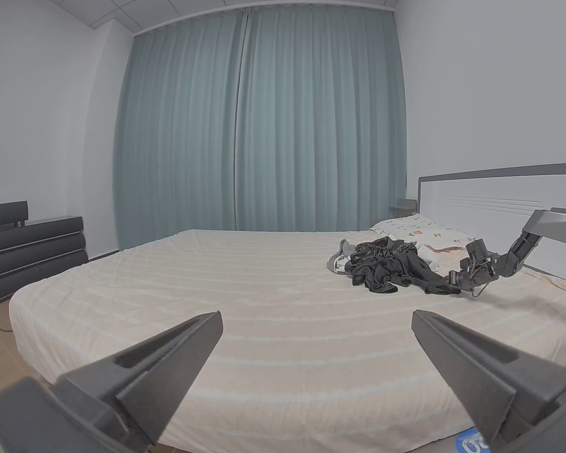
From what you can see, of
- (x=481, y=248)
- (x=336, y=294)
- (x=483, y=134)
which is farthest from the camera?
(x=483, y=134)

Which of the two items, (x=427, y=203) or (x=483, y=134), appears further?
(x=427, y=203)

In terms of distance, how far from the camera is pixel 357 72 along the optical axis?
1.667m

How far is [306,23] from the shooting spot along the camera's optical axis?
5.337ft

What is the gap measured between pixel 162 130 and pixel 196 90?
0.568 meters

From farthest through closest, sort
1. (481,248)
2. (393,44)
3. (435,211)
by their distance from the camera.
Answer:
1. (393,44)
2. (435,211)
3. (481,248)

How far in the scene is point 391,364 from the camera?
320mm

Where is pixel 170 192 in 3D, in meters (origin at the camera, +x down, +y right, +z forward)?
(-0.346, -1.222, 2.115)

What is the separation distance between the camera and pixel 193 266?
89.4 cm

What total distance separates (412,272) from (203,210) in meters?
1.958

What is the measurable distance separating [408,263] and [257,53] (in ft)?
7.686

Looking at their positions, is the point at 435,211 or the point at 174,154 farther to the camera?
the point at 174,154

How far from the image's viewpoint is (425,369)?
0.286m

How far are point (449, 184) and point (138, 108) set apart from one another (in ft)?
10.448

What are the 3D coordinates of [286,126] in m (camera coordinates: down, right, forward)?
(-0.952, 0.019, 1.853)

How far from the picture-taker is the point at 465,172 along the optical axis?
35.84 inches

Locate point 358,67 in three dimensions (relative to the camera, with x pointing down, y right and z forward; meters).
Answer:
(-1.611, 0.713, 1.657)

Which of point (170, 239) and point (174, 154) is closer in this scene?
point (170, 239)

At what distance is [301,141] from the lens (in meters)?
1.862

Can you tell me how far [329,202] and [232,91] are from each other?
4.913ft

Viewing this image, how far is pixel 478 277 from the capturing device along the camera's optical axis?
40.9cm

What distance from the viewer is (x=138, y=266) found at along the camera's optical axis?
86.4 centimetres

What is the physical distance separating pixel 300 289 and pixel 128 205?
250.4cm
